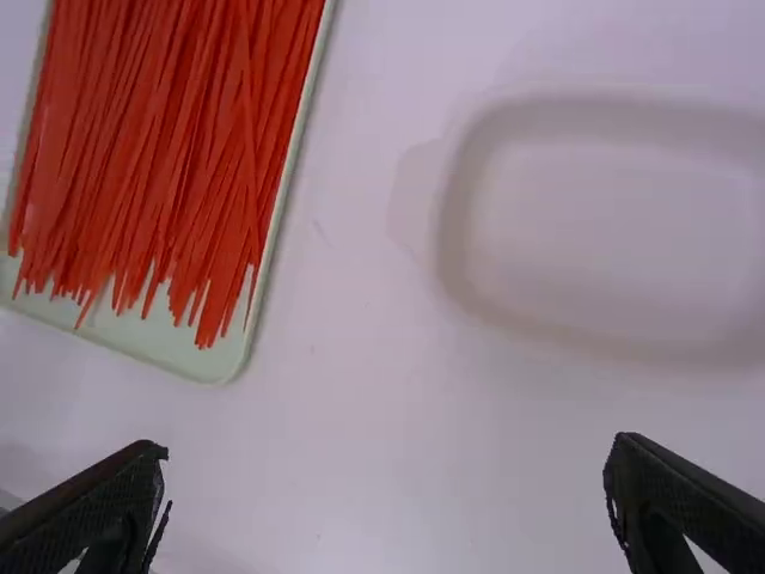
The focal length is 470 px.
**Question:** Straight-line distance, gripper fingertips to the white dish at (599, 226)?
(A) 22.8cm (B) 39.2cm (C) 67.6cm
**Answer:** (A) 22.8cm

